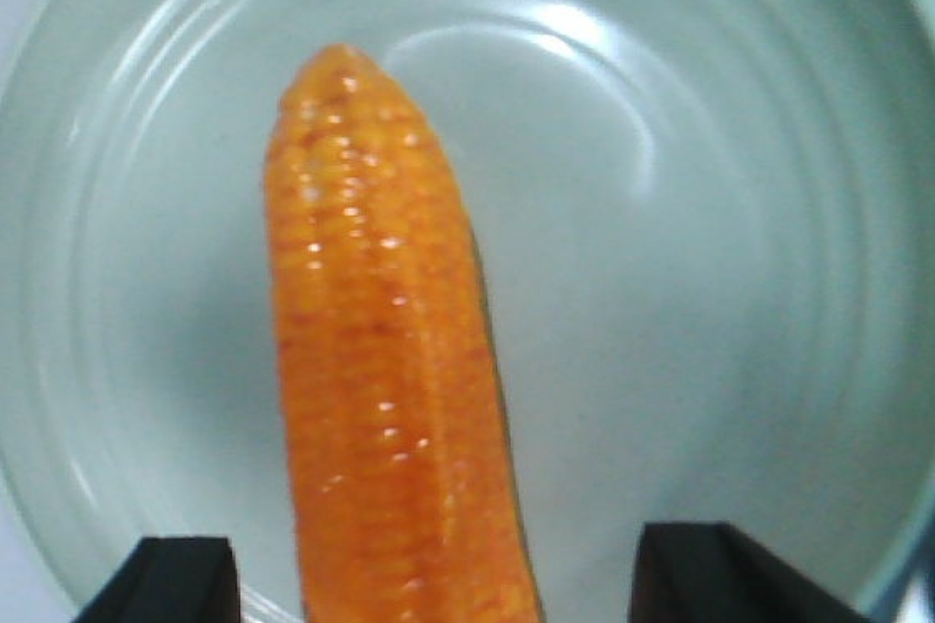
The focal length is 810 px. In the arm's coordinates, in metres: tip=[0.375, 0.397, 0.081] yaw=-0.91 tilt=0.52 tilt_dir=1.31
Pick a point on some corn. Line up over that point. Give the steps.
Corn: pixel (418, 590)
Going straight down, the gripper lands at: (483, 561)
Error right in the image: about -0.009 m
Error up in the image: about -0.003 m
Image right, in the arm's axes = (cos(yaw), sin(yaw)) = (cos(-0.91), sin(-0.91)) = (0.614, -0.790)
Image up, in the arm's axes = (-sin(yaw), cos(yaw)) = (0.790, 0.614)
Move = error right * image right + error up * image up = -0.009 * (0.614, -0.790) + (-0.003) * (0.790, 0.614) = (-0.008, 0.005) m
Target = tip + move = (0.375, 0.397) + (-0.008, 0.005) = (0.367, 0.402) m
Distance to move = sqrt((-0.008)^2 + 0.005^2) = 0.009 m
Lined up already (within 0.02 m)? 0.009 < 0.02, so yes
